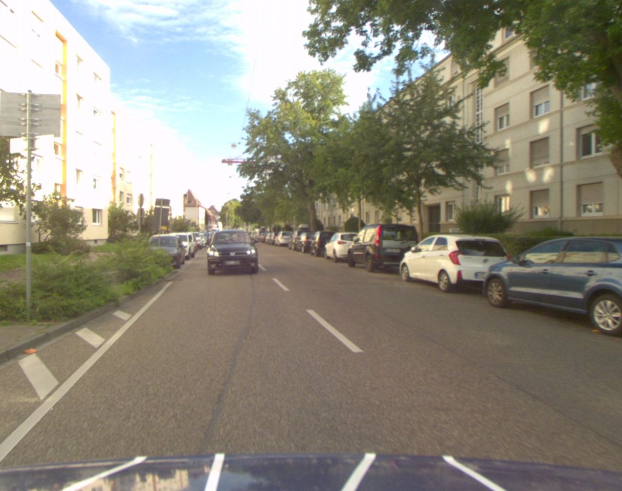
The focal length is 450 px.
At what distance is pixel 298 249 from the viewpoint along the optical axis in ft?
108

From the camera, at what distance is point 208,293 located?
37.7 ft

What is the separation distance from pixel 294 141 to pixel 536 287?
39392 millimetres

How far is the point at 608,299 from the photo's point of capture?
7620 mm

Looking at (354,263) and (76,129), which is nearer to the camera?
(354,263)

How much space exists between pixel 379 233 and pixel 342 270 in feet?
6.94

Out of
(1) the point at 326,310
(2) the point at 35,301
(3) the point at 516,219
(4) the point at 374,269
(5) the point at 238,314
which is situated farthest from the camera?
(3) the point at 516,219

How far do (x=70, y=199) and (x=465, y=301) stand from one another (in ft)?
70.5

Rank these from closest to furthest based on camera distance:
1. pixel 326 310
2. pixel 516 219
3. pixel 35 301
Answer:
pixel 35 301 → pixel 326 310 → pixel 516 219

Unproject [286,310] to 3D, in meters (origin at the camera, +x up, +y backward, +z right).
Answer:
(-1.33, -9.15, -0.61)

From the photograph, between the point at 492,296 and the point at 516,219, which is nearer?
the point at 492,296

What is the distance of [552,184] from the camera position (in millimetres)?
28584

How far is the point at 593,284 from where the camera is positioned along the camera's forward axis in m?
7.71

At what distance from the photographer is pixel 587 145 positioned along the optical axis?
26.7 meters

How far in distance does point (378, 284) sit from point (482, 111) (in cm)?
2677

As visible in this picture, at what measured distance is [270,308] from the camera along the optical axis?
30.7 ft

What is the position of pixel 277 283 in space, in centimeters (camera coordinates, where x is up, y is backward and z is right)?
(-115, -1375, -117)

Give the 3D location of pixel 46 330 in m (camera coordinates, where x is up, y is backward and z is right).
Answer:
(-1.44, -6.75, -4.45)

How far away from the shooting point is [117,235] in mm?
40979

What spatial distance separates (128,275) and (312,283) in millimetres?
5488

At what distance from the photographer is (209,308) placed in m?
9.62

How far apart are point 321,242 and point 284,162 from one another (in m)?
30.2

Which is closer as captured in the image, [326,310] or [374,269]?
[326,310]
